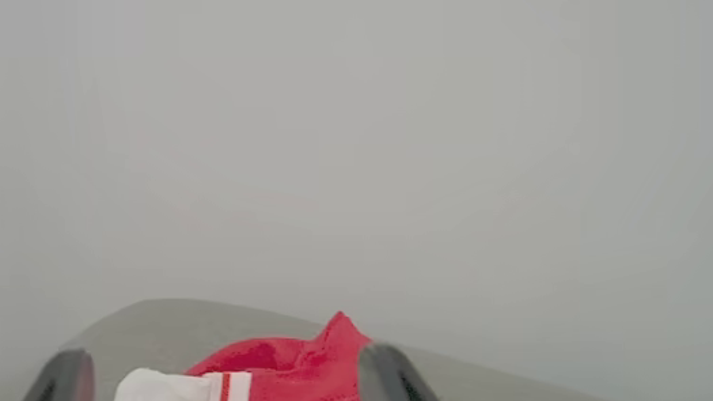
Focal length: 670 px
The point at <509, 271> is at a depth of 69 centimetres.
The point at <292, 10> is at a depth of 64 centimetres.
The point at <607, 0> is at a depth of 62 centimetres.
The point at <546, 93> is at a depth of 64 centimetres.
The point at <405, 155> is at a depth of 67 centimetres.
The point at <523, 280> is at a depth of 69 centimetres.
